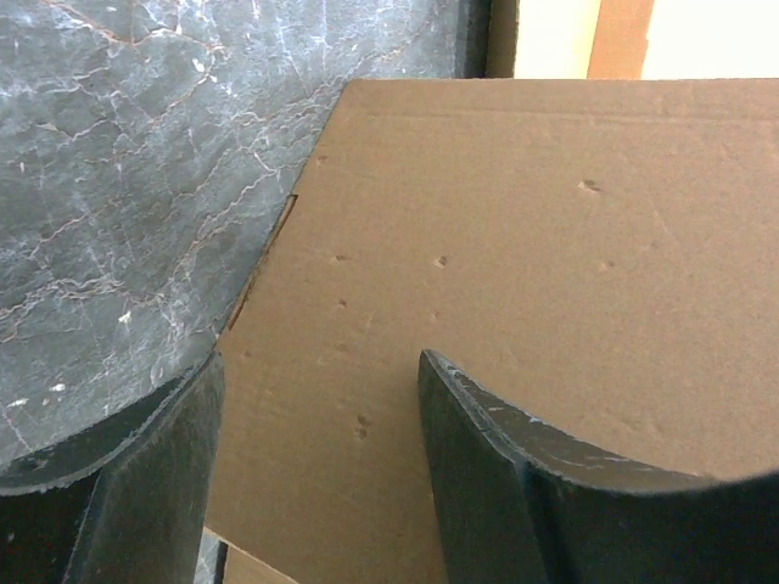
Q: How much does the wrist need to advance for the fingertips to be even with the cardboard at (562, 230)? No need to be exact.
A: 4 cm
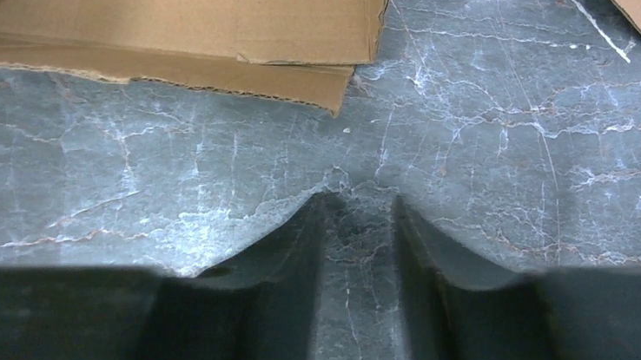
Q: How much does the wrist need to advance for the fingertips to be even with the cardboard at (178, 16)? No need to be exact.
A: 7 cm
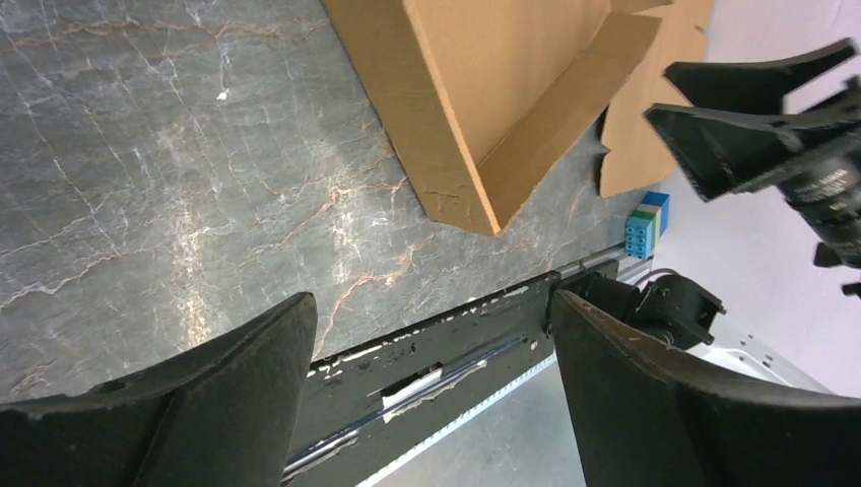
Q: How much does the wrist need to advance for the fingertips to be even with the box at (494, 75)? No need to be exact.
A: 24 cm
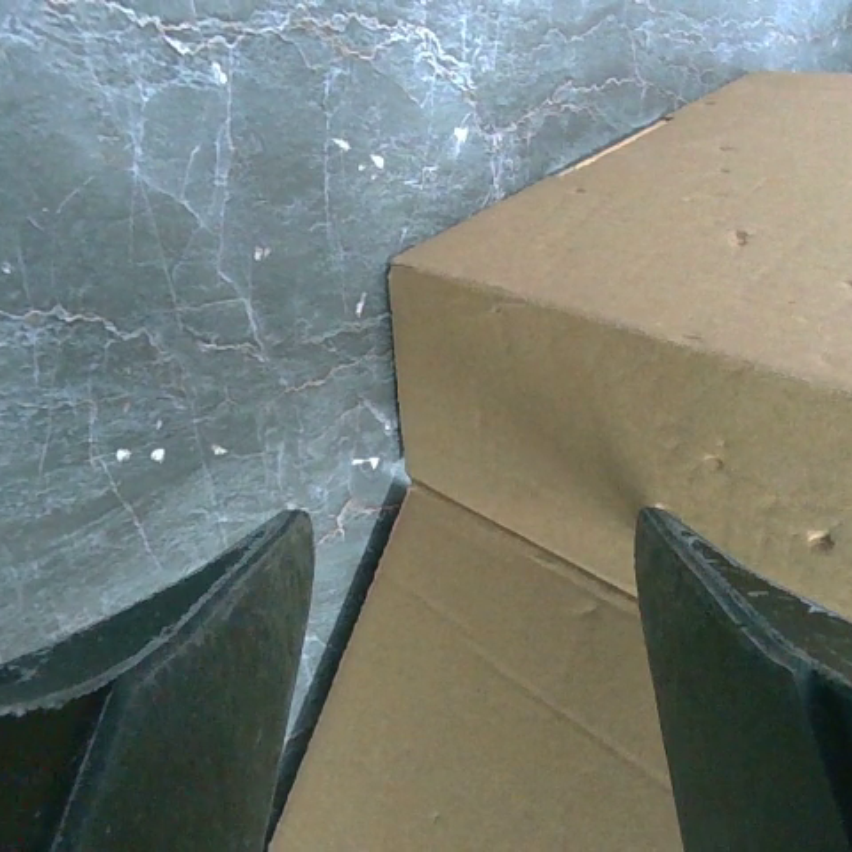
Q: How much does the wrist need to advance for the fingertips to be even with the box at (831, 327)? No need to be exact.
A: 2 cm
